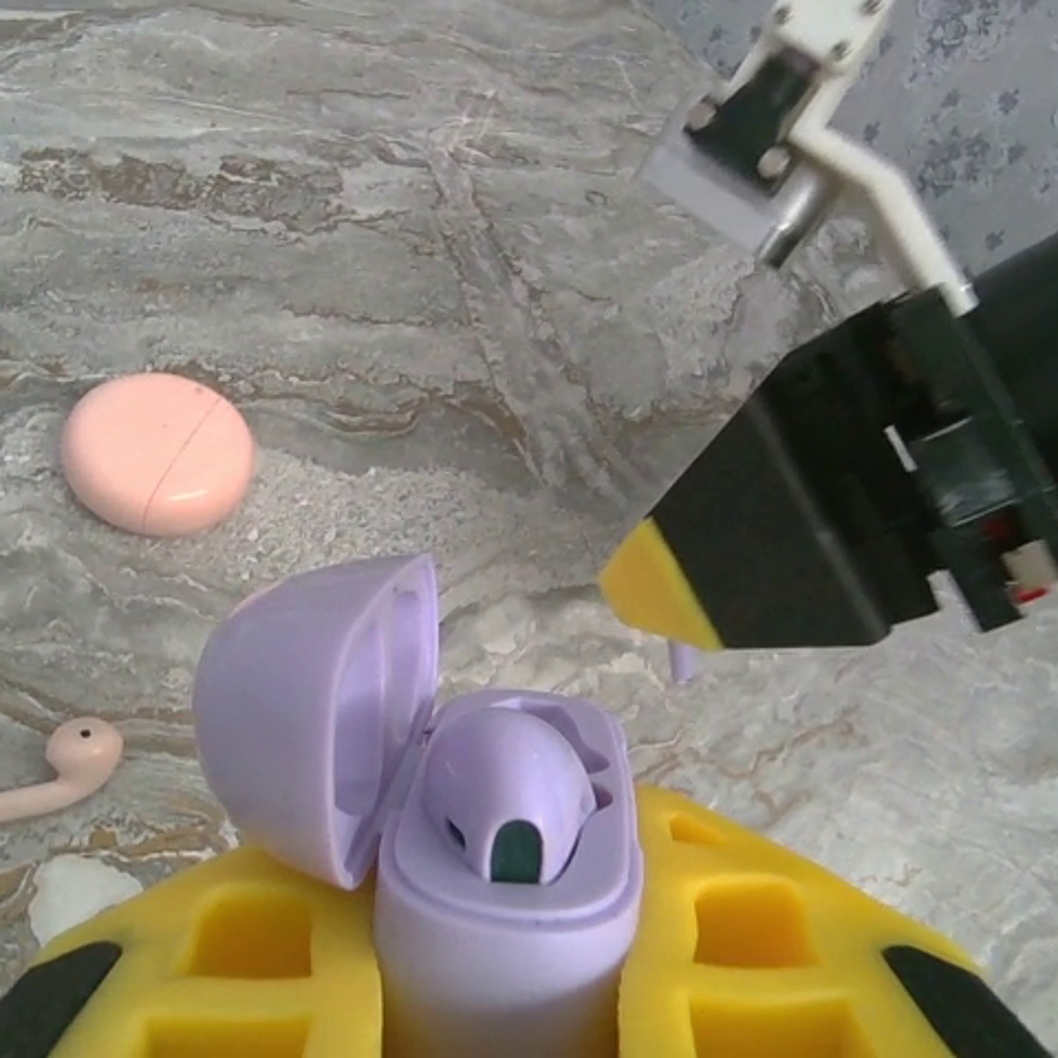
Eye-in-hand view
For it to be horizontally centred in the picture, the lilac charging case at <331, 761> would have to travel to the right.
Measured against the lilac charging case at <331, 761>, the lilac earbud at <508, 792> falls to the right in the image.
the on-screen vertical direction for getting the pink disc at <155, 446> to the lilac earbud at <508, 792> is down
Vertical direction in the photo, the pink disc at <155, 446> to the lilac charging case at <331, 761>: down.
